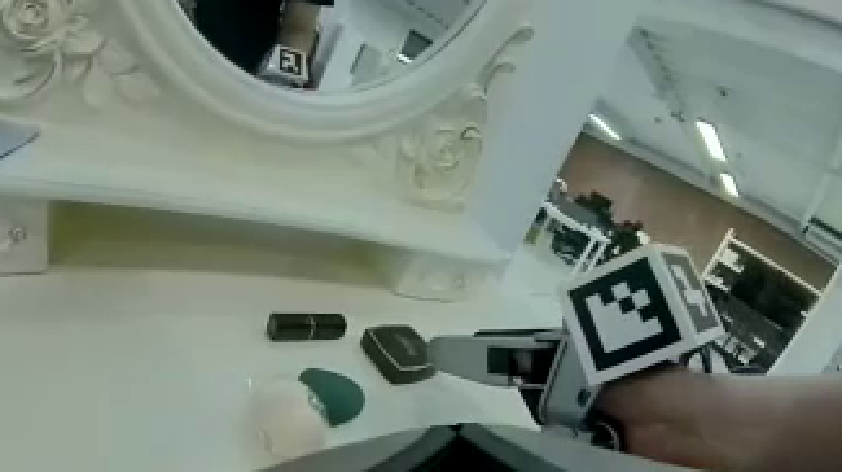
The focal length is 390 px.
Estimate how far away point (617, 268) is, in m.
0.219
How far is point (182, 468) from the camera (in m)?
0.191
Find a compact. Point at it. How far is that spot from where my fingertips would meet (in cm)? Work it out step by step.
Where the fingertips would meet: pixel (470, 424), depth ≈ 11.0 cm
Compact: pixel (397, 356), depth ≈ 36.8 cm
Ahead = object depth - fingertip depth = 36.8 - 11.0 = 25.8 cm
Right of the fingertips ≈ -5.3 cm
Down from the fingertips ≈ 5.5 cm
Total distance = √(ahead² + right² + down²) = √(25.8² + (-5.3)² + 5.5²) = 26.9 cm
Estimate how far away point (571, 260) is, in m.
4.927
